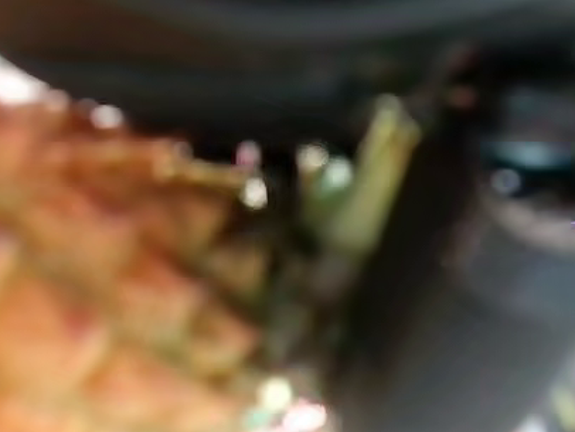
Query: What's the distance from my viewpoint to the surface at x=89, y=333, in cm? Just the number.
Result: 7.9
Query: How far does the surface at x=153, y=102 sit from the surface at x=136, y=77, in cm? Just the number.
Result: 0.6
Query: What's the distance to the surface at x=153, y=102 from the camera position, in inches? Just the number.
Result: 2.9
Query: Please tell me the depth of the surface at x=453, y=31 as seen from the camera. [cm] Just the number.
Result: 7.7
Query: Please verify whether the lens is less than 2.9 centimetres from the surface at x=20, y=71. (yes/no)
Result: no
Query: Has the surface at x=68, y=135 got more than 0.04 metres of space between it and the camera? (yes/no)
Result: yes
